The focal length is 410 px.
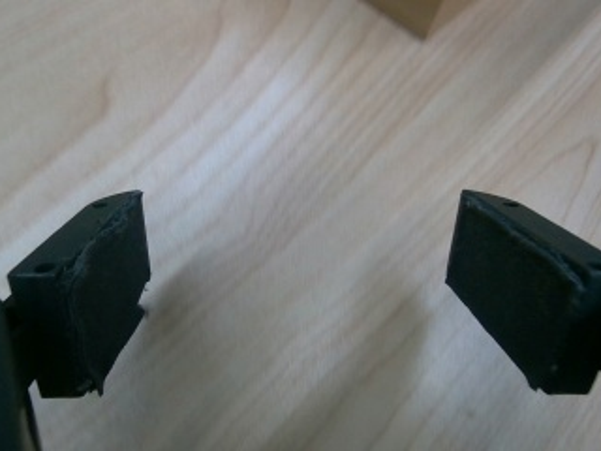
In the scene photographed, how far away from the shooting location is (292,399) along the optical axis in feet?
0.325

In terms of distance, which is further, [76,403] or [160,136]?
[160,136]

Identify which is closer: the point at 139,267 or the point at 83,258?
the point at 83,258

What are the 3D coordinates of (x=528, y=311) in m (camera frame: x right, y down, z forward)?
(0.042, 0.016, 0.078)

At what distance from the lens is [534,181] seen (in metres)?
0.134

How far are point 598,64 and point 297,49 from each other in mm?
113

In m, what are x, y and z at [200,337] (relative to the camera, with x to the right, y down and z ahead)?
(-0.026, 0.029, 0.102)

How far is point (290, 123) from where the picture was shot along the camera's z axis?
0.133 meters

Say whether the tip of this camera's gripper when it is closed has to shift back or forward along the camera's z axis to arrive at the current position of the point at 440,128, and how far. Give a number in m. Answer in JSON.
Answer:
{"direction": "forward", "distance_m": 0.026}

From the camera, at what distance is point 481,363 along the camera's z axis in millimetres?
108

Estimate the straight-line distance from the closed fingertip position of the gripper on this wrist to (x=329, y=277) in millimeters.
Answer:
10

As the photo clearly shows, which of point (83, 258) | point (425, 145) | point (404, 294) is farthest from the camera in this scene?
point (425, 145)

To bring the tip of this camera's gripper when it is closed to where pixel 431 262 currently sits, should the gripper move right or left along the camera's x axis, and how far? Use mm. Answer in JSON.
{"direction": "right", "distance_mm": 35}

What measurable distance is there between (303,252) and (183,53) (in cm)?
8.4

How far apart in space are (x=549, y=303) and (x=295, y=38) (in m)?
0.120

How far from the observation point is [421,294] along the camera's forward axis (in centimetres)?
11.4

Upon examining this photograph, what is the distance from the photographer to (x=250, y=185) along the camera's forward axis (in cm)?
12.2

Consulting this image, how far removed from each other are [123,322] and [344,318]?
0.182ft

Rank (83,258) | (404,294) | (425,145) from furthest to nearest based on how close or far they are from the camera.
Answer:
(425,145)
(404,294)
(83,258)

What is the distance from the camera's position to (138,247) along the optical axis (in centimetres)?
8.9

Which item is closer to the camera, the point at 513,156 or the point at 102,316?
the point at 102,316

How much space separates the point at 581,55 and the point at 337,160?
0.358 ft

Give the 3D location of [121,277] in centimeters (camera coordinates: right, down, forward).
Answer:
(-3.7, 1.1, 8.1)

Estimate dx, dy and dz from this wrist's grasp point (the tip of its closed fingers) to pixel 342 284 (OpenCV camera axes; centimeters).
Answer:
(0.9, 1.0, 0.0)

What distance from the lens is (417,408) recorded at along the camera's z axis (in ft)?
0.335

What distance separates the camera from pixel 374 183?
0.418 feet

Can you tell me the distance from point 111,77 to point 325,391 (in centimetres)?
11.9
